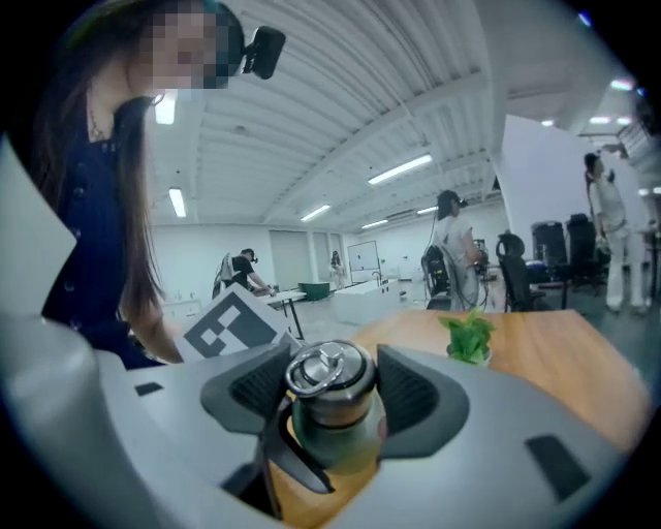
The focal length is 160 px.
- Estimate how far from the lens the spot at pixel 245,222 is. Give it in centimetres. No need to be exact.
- 406cm
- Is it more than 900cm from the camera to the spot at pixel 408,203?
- Nope
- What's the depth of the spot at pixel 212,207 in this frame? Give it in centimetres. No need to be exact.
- 312cm
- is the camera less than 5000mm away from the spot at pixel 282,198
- Yep
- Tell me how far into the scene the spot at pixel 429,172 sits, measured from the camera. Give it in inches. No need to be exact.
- 112in
